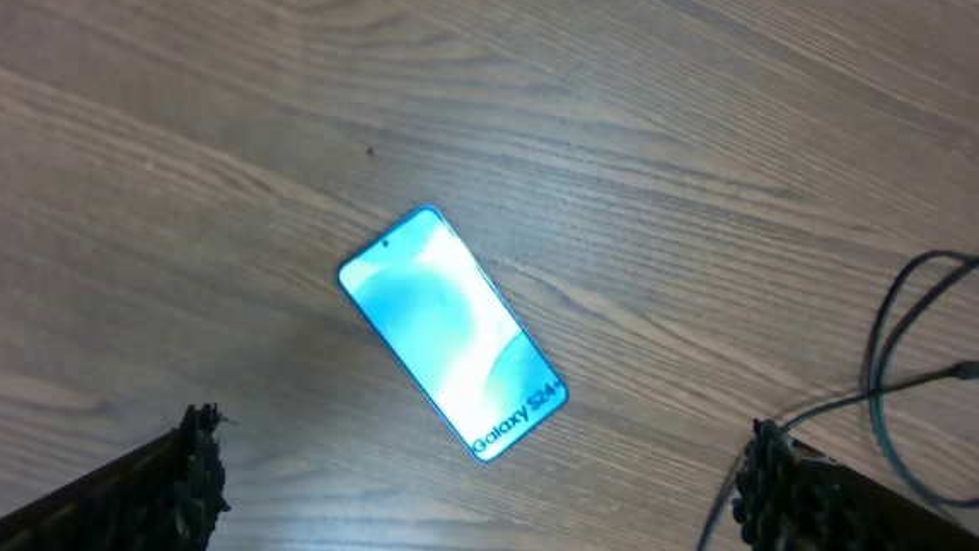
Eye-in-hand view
<question>Compute the real length of the phone.</question>
<answer>Approximately 6.2 in.</answer>
<question>Not the length, the width: how wide is the phone?</question>
<answer>Approximately 2.9 in.</answer>
